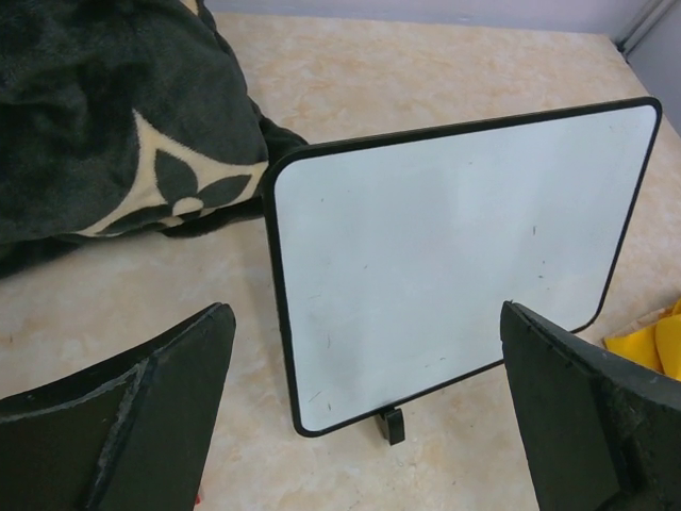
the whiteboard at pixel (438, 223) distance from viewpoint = 28.7 cm.
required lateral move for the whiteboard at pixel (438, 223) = Right.
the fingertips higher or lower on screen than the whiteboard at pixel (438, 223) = Lower.
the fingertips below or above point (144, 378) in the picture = Above.
